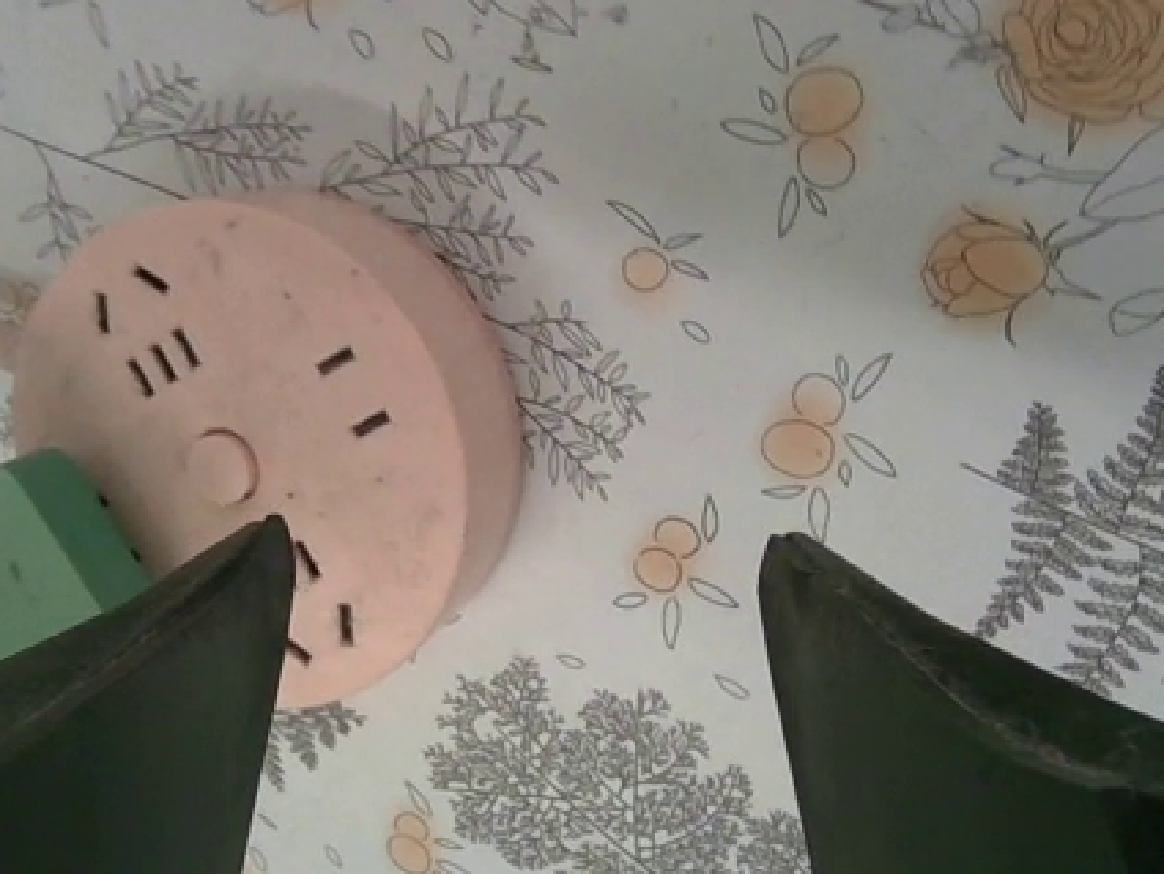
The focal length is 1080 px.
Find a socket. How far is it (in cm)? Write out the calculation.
Pixel: (242, 360)
Endpoints: (143, 556), (434, 259)
Size in pixels = √((434 − 143)² + (556 − 259)²) = 416 px
Real size ≈ 8.3 cm
Depth = focal length × real size / size in pixels = 1080 × 8.3 / 416 = 21.5 cm
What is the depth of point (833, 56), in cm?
18.0
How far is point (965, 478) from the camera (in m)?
0.189
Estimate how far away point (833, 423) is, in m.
0.195
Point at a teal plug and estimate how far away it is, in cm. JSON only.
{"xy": [17, 554], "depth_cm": 18.7}
